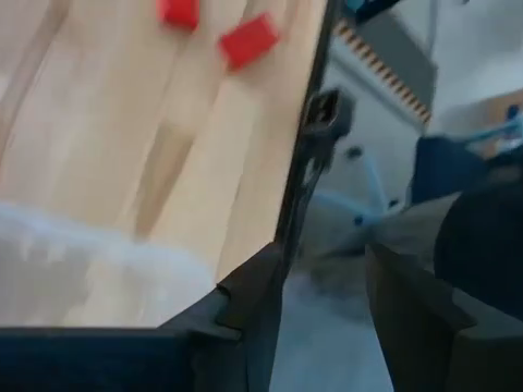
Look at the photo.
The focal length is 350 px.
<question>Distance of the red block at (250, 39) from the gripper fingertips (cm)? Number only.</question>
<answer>27.9</answer>
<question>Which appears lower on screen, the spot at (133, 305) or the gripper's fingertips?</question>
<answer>the spot at (133, 305)</answer>
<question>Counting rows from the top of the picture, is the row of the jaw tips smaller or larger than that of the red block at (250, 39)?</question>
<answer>larger</answer>
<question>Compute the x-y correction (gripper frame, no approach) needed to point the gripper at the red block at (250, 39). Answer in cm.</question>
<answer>5.5 to the left / 8.3 up</answer>
